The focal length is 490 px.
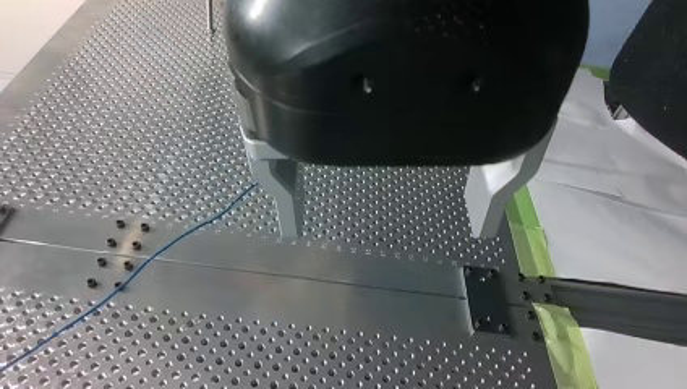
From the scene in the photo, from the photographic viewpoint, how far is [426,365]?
56.0 cm

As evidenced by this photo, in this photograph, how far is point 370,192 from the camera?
29.12 inches

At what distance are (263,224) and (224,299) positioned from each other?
0.409 feet

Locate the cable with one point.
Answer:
(166,247)

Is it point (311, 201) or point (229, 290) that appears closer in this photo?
point (229, 290)

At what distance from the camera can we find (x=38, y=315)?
523 millimetres

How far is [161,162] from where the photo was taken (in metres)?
0.706

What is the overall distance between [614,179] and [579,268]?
258 millimetres

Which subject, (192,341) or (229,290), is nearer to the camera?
(192,341)

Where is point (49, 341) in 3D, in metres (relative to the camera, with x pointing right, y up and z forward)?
(-0.307, -0.135, 0.506)

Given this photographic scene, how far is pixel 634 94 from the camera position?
3.411ft

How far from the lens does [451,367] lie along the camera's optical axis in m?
0.563

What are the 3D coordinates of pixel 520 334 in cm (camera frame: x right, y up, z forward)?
(21.2, -15.4, 60.9)

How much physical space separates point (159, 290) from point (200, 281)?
0.149 feet

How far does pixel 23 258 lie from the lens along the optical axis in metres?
0.565

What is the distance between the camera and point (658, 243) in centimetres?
77.6

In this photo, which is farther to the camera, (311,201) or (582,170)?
(582,170)

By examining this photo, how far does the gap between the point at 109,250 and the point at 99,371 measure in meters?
0.154
